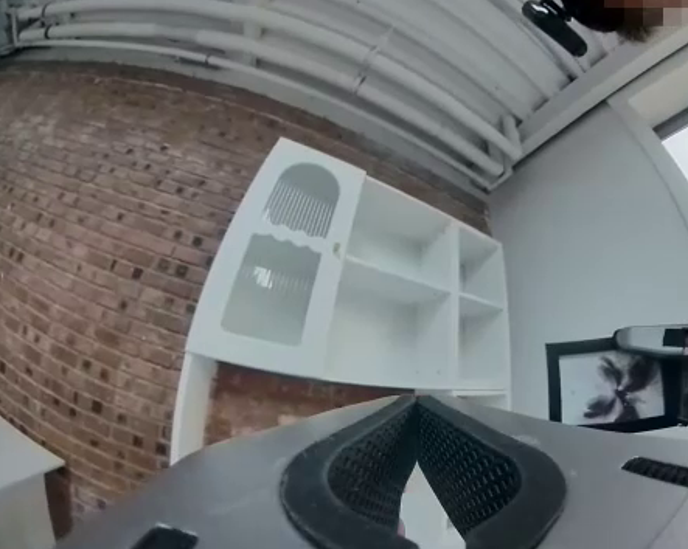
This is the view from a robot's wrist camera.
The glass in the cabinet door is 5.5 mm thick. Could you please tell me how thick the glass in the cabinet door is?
The glass in the cabinet door is 5.5 mm thick.

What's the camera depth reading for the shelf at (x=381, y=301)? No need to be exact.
~92 cm.

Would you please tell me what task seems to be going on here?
The gripper is near a white cabinet, but it isn't clear what task is being done.

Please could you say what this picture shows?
It shows a wide-angle view over a gripper towards a white cabinet in a room with a brick wall.

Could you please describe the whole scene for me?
A white cabinet with a ribbed-glass door and open, empty compartments stands against a brick wall, with white pipes running along the ceiling above it. To the right is a plain pale wall with a black-framed picture in front of it. A dark gripper with textured pads is visible at the bottom of the view.

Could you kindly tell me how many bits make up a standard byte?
Eight bits

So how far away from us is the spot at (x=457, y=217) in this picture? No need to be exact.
~133 cm.

